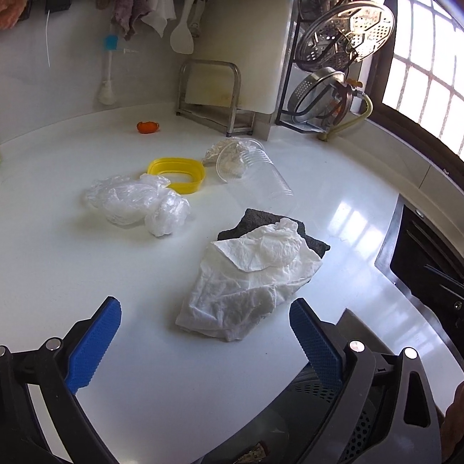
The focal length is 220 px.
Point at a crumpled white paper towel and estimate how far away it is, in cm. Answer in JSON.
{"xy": [248, 282], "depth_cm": 14.0}
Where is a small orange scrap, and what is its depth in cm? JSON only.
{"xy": [147, 126], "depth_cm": 40.1}
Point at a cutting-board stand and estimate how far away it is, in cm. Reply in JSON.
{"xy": [236, 95], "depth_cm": 37.2}
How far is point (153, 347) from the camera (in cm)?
13.2
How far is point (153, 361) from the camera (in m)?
0.124
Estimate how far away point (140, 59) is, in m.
0.384
